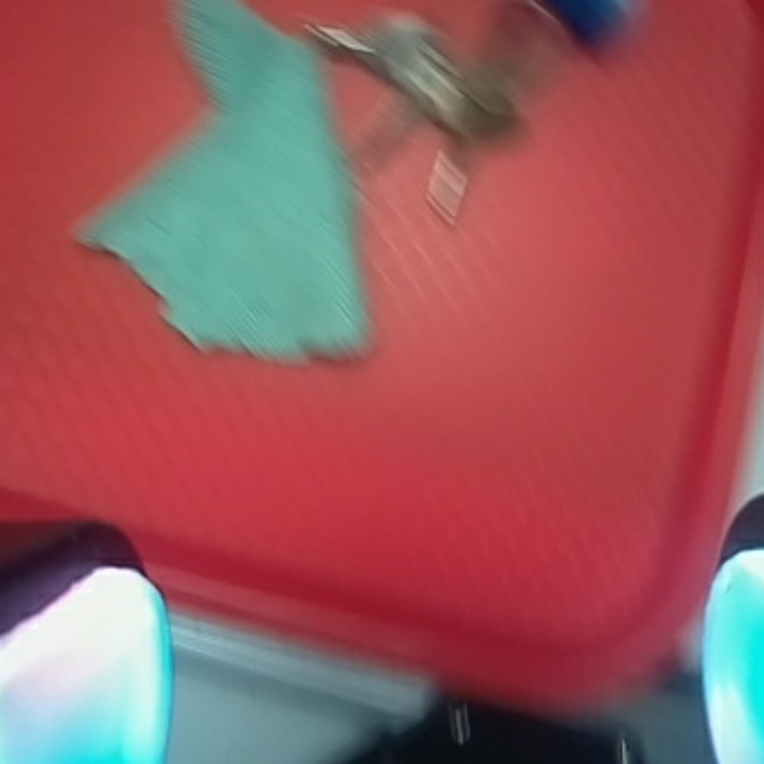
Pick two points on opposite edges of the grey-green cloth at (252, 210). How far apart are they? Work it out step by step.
True size ≈ 12.2 cm
Edges: (202, 346), (311, 51)
Size in the image = sqrt((311 - 202)^2 + (346 - 51)^2) = 314 px
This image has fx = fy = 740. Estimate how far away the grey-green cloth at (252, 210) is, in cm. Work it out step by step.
Depth = focal length * true size / size in the image = 740 * 12.2 / 314 = 28.8 cm
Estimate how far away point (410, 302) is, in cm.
28.5
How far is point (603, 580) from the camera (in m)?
0.280
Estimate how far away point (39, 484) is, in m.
0.269
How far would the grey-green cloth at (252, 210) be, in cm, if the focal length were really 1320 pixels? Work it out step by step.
Depth = focal length * true size / size in the image = 1320 * 12.2 / 314 = 51.3 cm
